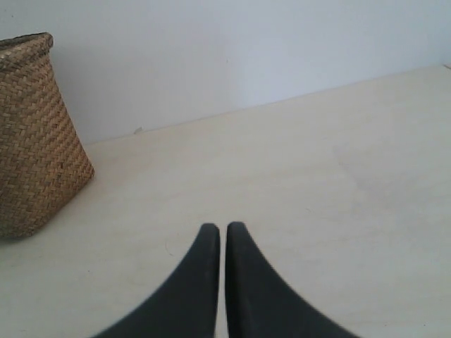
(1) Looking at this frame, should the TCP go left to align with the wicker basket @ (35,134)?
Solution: Yes
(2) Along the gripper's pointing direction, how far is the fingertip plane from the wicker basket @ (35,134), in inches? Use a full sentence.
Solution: The gripper's remaining advance to be level with the wicker basket @ (35,134) is 14.0 inches.
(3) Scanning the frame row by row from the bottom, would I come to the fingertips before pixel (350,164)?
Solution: Yes.
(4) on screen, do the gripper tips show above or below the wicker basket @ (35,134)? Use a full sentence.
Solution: In the camera image, the gripper tips are below the wicker basket @ (35,134).
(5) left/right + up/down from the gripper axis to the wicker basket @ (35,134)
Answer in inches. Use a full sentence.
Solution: The sideways and vertical offset from the gripper's axis to the wicker basket @ (35,134) is 9.8 inches left and 2.7 inches down.
